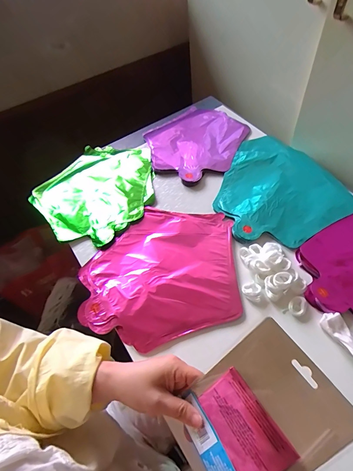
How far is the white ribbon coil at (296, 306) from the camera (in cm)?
41.4
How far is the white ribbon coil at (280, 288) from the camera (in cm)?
42.7
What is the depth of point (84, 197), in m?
0.573
